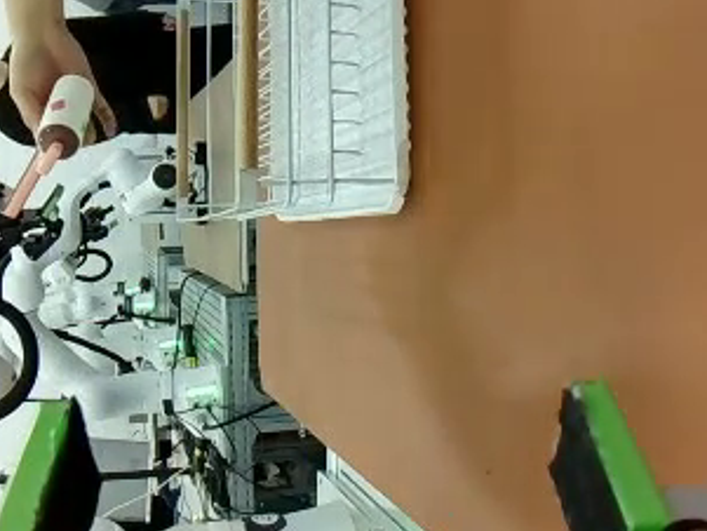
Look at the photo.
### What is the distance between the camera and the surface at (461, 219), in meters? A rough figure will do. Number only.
0.62

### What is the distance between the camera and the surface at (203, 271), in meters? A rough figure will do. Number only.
2.64

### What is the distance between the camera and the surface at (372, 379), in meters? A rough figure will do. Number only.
0.82

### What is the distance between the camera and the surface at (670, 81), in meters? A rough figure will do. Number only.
0.39

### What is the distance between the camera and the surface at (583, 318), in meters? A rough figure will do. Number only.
0.47

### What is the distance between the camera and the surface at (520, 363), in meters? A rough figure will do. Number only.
0.54

